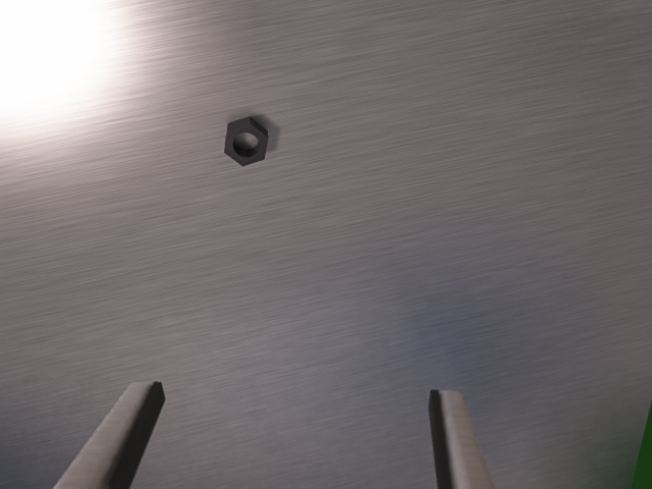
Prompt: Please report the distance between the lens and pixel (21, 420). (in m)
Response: About 0.465 m from the camera.

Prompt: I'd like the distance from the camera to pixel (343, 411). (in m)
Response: Somewhere near 0.513 m.

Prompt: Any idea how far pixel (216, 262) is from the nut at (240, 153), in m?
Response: I'd say 0.093 m.

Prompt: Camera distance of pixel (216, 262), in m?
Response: Close to 0.408 m.

